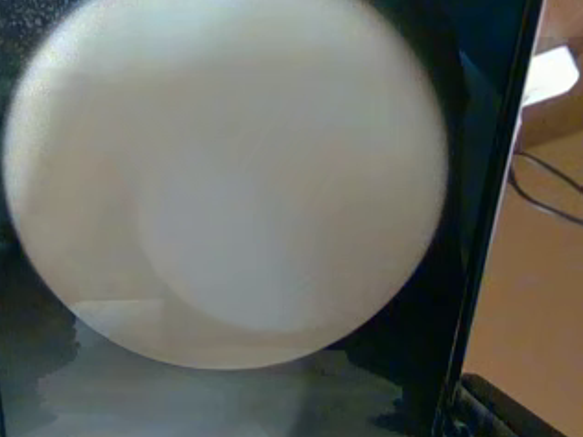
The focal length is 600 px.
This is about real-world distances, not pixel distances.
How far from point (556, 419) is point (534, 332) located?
0.11m

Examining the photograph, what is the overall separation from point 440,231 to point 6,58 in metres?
0.06

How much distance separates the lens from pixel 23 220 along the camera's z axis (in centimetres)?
7.6

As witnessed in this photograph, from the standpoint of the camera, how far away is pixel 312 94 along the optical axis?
7.4 centimetres

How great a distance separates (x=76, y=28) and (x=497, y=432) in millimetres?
75

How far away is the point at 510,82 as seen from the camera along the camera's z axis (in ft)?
0.25

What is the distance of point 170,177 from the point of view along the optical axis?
0.07 metres

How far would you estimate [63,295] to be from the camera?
8.1 cm

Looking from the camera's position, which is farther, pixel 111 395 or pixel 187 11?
pixel 111 395

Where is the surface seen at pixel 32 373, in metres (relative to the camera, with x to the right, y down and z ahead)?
(-0.038, 0.023, 0.085)

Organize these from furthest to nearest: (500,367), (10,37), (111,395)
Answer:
(500,367) → (111,395) → (10,37)

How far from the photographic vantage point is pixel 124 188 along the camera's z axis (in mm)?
75

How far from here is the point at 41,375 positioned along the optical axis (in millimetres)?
85

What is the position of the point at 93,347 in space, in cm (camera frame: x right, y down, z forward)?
(-2.9, 1.9, 8.4)

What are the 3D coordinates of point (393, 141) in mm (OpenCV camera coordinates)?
(13, -10, 77)

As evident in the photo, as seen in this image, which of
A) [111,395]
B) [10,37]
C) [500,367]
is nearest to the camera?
[10,37]

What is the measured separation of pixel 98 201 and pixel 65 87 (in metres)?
0.01

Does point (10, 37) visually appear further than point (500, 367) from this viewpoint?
No

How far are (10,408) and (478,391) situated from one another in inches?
2.74

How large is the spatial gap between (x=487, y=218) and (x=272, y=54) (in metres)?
0.04

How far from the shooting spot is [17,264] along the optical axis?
0.256ft

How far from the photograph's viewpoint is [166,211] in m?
0.08

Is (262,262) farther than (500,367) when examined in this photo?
No
